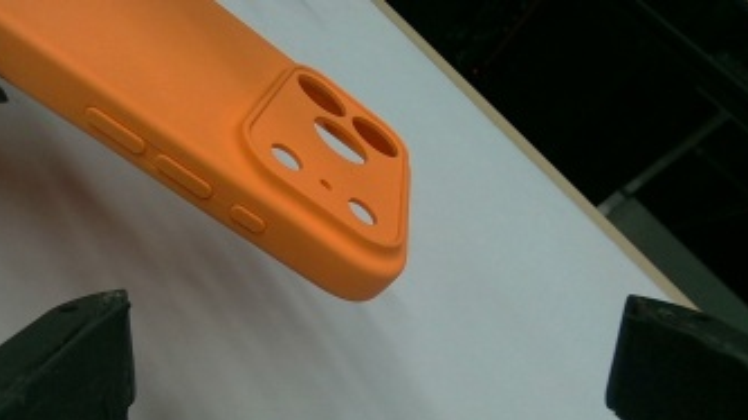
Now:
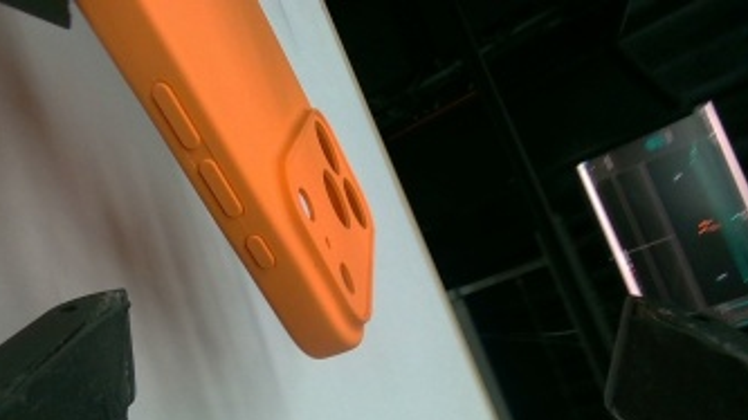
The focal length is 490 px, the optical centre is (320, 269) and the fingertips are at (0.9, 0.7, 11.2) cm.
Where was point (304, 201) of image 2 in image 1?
[287, 155]
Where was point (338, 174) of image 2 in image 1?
[342, 115]
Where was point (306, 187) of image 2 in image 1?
[285, 141]
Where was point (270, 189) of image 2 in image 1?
[232, 158]
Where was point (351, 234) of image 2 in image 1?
[368, 168]
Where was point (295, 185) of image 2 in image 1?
[264, 144]
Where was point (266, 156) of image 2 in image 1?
[222, 129]
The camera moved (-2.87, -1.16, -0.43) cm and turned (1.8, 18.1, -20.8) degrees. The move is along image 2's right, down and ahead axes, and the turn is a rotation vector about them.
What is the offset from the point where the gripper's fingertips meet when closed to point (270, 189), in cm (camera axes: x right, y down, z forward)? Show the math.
In image 1: (232, 158)
Lens distortion: small
With the camera's turn undone = (232, 158) rotated by (-1.8, -18.1, 20.8) degrees = (111, 108)
Shift in x = 111 - 270 = -159 px
Pixels from centre = 111 - 320 = -209 px
Depth = (focal length * move right - pixels from centre * move ahead) / shift = (490 * (-2.87) - (-209) * (-0.43)) / (-159) = (-1406.3 - 89.87) / (-159) = -1496.17 / (-159) = 9.4 cm
Right of the camera = (x - centre x) * depth / focal length = (270 - 320) * 9.4 / 490 = -1.0 cm
Down from the camera = (y - centre y) * depth / focal length = (189 - 269) * 9.4 / 490 = -1.5 cm
Offset = (right, down, depth) - fingertips = (-1.0, -1.5, 9.4) - (0.9, 0.7, 11.2) = (-1.9, -2.2, -1.8) cm
Between the fingers? no
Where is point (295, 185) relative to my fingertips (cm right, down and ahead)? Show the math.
In image 1: (264, 144)
Lens distortion: small
With the camera's turn undone = (264, 144) rotated by (-1.8, -18.1, 20.8) degrees = (151, 110)
Shift in x = 151 - 295 = -144 px
Pixels from centre = 151 - 320 = -169 px
Depth = (focal length * move right - pixels from centre * move ahead) / shift = (490 * (-2.87) - (-169) * (-0.43)) / (-144) = (-1406.3 - 72.67) / (-144) = -1478.97 / (-144) = 10.3 cm
Right of the camera = (x - centre x) * depth / focal length = (295 - 320) * 10.3 / 490 = -0.5 cm
Down from the camera = (y - centre y) * depth / focal length = (185 - 269) * 10.3 / 490 = -1.8 cm
Offset = (right, down, depth) - fingertips = (-0.5, -1.8, 10.3) - (0.9, 0.7, 11.2) = (-1.4, -2.5, -0.9) cm
Between the fingers? no
